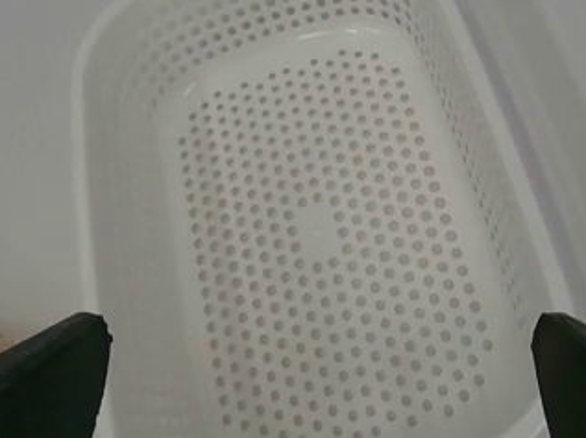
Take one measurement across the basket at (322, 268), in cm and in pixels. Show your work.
Physical size: about 23.7 cm
Opposite edges: (90, 300), (516, 158)
Apparent size = sqrt((516 - 90)^2 + (300 - 158)^2) = 449 px
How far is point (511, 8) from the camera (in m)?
0.51
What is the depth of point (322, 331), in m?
0.44
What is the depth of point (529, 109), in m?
0.47
